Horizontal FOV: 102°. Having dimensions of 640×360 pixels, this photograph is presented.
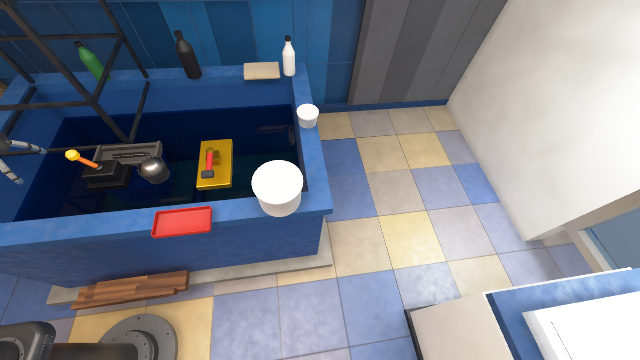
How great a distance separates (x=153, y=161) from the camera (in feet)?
3.620

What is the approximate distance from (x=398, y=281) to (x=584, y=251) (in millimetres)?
1164

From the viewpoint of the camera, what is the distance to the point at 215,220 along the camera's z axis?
3.607 feet

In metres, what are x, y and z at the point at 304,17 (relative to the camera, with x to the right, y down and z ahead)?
(-0.117, -1.223, 1.964)

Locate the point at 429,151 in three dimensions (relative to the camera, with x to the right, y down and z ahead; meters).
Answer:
(1.055, -0.275, 2.514)

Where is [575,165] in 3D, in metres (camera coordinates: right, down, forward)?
(1.617, -0.092, 1.651)

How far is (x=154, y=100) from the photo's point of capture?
167.4 cm

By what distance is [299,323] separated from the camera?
168.7 cm

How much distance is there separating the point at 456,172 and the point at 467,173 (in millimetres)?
102

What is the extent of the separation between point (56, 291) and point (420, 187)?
269.9cm

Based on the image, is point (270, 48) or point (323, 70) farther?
point (323, 70)

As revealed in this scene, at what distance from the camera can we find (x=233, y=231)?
1.285 m

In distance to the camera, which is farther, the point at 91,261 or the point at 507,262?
the point at 507,262

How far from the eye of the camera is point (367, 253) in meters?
1.954

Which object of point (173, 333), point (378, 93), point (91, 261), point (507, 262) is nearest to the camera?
point (91, 261)

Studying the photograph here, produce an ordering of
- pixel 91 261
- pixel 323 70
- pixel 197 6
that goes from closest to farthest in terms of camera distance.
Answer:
1. pixel 91 261
2. pixel 197 6
3. pixel 323 70

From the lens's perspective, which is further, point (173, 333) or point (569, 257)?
point (569, 257)

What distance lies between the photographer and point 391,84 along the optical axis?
2530mm

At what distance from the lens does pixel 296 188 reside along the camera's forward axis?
103.3 cm

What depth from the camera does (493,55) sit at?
218.7 centimetres

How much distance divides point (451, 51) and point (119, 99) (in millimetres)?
2595

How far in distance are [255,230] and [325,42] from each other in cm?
166.5

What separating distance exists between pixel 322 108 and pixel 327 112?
0.268 feet
